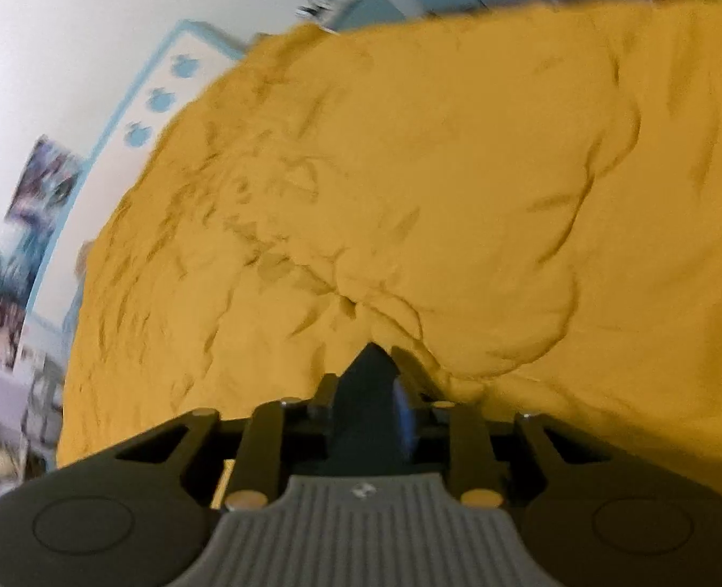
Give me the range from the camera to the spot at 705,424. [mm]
102 millimetres
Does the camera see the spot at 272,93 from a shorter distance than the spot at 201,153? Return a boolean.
true
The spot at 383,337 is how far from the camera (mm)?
257 millimetres
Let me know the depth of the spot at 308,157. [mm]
523 millimetres
